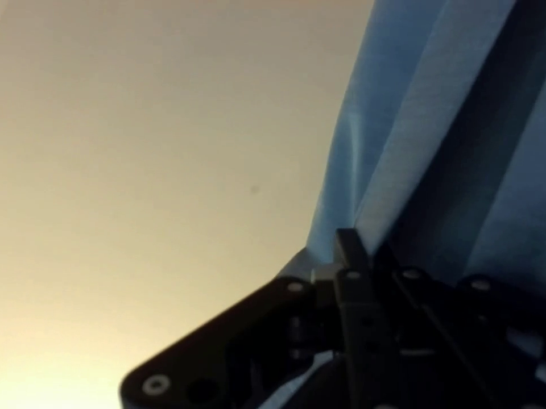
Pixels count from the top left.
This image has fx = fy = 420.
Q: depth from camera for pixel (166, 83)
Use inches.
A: 31.8 in
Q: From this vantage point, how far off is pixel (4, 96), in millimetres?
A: 797 mm
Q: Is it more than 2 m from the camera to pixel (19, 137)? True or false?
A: false
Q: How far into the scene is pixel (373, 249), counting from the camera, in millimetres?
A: 144 mm
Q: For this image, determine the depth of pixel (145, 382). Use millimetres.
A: 85 mm
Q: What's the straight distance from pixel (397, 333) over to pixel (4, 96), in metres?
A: 0.902 m
